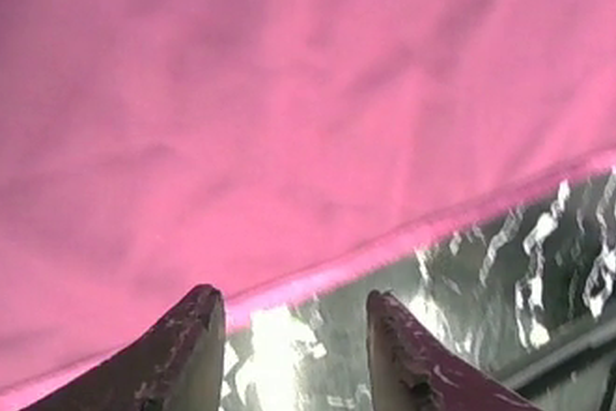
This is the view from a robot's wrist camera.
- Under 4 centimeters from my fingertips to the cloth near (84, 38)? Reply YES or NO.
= NO.
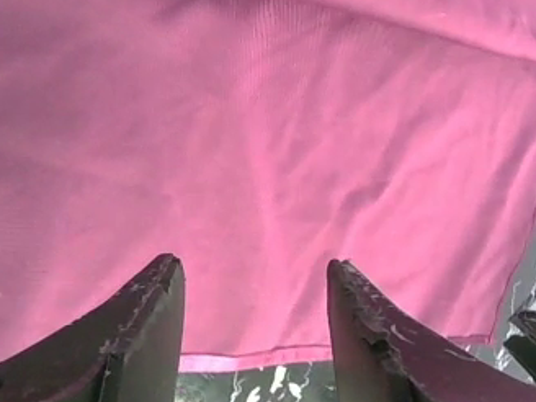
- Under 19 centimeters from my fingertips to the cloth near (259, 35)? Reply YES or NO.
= YES.
